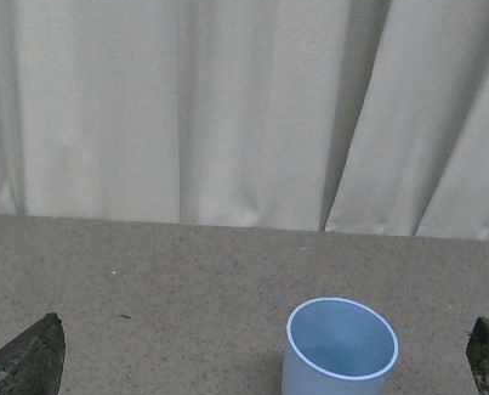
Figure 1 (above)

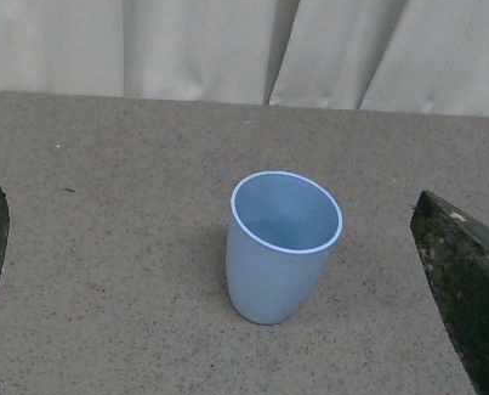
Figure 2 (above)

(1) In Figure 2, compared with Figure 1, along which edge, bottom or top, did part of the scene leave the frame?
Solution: top
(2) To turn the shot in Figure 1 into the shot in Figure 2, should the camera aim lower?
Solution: yes
